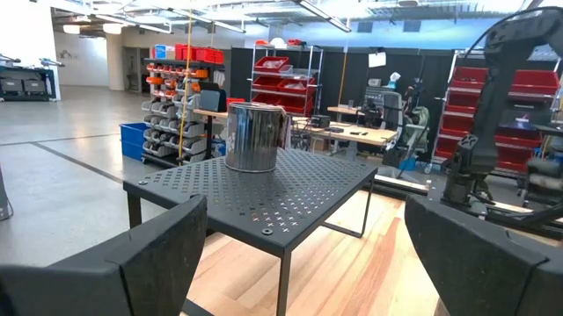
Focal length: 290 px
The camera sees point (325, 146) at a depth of 285.0 cm.
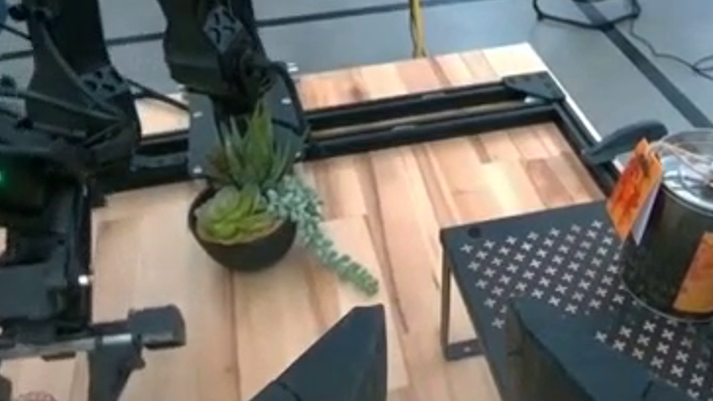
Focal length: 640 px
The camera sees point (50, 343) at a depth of 42.7 cm.
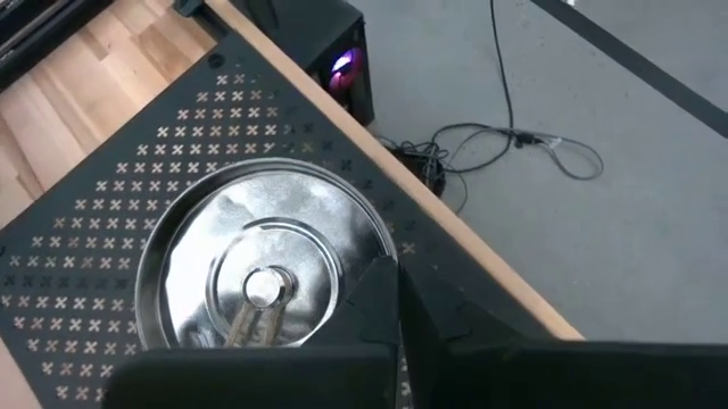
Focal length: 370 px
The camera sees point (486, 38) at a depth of 127.0 cm.
